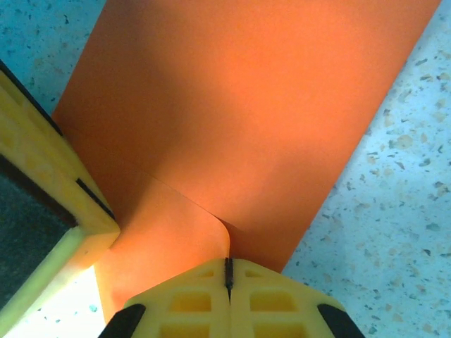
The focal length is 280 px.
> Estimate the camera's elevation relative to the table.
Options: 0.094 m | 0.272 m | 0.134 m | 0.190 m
0.094 m
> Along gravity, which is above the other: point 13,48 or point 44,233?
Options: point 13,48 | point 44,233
point 44,233
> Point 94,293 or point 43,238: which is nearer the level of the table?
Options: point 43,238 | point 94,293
point 94,293
